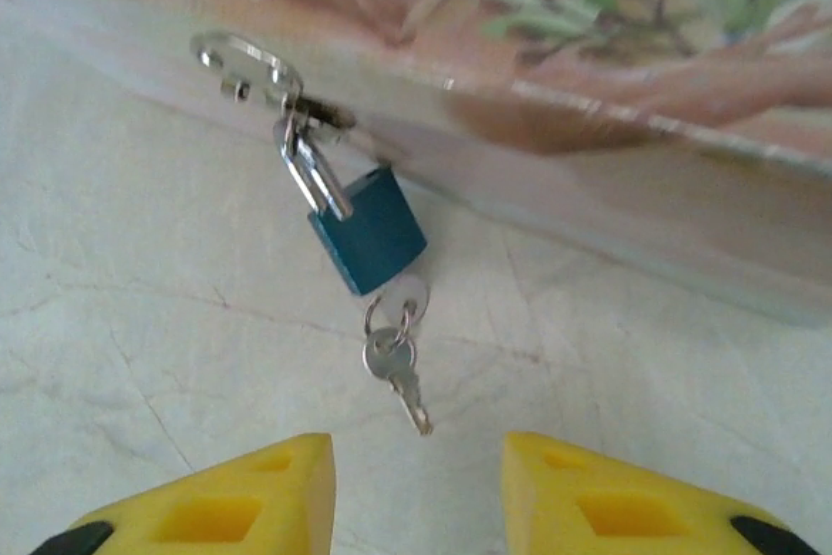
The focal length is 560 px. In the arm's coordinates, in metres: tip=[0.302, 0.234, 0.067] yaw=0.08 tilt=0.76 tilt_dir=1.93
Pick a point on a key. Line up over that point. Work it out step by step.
Key: at (393, 363)
Where the gripper would land: (472, 440)
Error right in the picture ≈ -0.021 m
Error up in the picture ≈ 0.021 m
Picture right, in the arm's axes = (cos(yaw), sin(yaw)) = (cos(0.08), sin(0.08)) = (0.997, 0.080)
Picture up, in the arm's axes = (-sin(yaw), cos(yaw)) = (-0.080, 0.997)
Move = error right × picture right + error up × picture up = -0.021 × (0.997, 0.080) + 0.021 × (-0.080, 0.997) = (-0.023, 0.019) m
Goal = tip + move = (0.302, 0.234) + (-0.023, 0.019) = (0.279, 0.253) m
Length of the move = √((-0.023)² + 0.019²) = 0.030 m
Lined up before moving (within 0.02 m)? 0.030 ≥ 0.02, so no
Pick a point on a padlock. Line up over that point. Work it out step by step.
Padlock: at (370, 238)
Where the gripper would land: (472, 440)
Error right in the picture ≈ -0.019 m
Error up in the picture ≈ 0.050 m
Picture right, in the arm's axes = (cos(yaw), sin(yaw)) = (cos(0.08), sin(0.08)) = (0.997, 0.080)
Picture up, in the arm's axes = (-sin(yaw), cos(yaw)) = (-0.080, 0.997)
Move = error right × picture right + error up × picture up = -0.019 × (0.997, 0.080) + 0.050 × (-0.080, 0.997) = (-0.023, 0.048) m
Goal = tip + move = (0.302, 0.234) + (-0.023, 0.048) = (0.279, 0.282) m
Length of the move = √((-0.023)² + 0.048²) = 0.053 m
Lined up before moving (within 0.02 m)? 0.053 ≥ 0.02, so no
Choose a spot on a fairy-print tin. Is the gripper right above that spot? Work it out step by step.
Fairy-print tin: at (599, 93)
Where the gripper would land: (472, 440)
Error right in the picture ≈ 0.032 m
Error up in the picture ≈ 0.046 m
Picture right, in the arm's axes = (cos(yaw), sin(yaw)) = (cos(0.08), sin(0.08)) = (0.997, 0.080)
Picture up, in the arm's axes = (-sin(yaw), cos(yaw)) = (-0.080, 0.997)
Move = error right × picture right + error up × picture up = 0.032 × (0.997, 0.080) + 0.046 × (-0.080, 0.997) = (0.028, 0.048) m
Goal = tip + move = (0.302, 0.234) + (0.028, 0.048) = (0.330, 0.282) m
Length of the move = √(0.028² + 0.048²) = 0.056 m
Lined up (within 0.02 m)? 0.056 ≥ 0.02, so no
